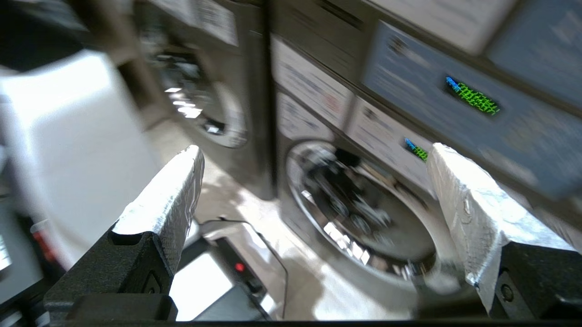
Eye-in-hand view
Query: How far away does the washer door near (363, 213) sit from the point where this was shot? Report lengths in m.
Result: Approximately 0.781 meters.
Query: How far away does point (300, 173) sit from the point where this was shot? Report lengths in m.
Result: Approximately 0.878 meters.
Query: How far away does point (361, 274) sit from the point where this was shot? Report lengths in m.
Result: Approximately 1.092 meters.
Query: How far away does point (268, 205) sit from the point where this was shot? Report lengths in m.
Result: Approximately 1.422 meters.
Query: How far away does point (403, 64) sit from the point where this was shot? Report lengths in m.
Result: Approximately 0.380 meters.
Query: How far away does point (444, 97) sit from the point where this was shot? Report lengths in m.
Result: Approximately 0.370 meters.
